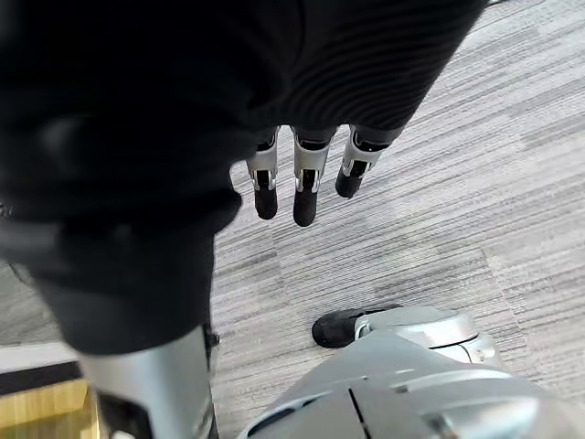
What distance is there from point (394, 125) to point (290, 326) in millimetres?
523

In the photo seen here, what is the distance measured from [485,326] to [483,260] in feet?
0.361

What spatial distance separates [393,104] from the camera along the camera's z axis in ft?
0.260

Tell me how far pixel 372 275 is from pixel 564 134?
41.3 centimetres

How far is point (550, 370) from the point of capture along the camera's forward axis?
41.7 centimetres

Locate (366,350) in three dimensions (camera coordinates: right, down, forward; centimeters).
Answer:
(5.8, 8.4, 19.2)

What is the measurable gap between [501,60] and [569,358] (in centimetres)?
54.2

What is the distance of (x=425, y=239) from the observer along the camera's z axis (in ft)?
1.688

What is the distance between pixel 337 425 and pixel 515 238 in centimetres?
53.4

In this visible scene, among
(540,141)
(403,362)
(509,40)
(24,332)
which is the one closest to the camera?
(403,362)

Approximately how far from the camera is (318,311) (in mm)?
555

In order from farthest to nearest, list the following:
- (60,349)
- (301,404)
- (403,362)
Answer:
(60,349) > (403,362) > (301,404)

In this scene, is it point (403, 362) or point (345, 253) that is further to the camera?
point (345, 253)

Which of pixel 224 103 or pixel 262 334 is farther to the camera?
pixel 262 334

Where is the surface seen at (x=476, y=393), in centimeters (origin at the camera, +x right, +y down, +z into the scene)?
(8.1, 6.8, 11.4)

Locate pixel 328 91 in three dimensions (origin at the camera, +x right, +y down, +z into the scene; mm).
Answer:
(11, -33, 66)

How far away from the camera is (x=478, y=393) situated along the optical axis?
0.114 meters

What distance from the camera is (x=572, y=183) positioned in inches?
17.86

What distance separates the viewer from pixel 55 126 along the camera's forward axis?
3.5 cm

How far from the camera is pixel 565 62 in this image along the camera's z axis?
49.0 cm

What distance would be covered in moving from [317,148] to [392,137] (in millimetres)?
35

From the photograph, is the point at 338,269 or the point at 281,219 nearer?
the point at 338,269

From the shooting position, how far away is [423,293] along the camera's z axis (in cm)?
49.8
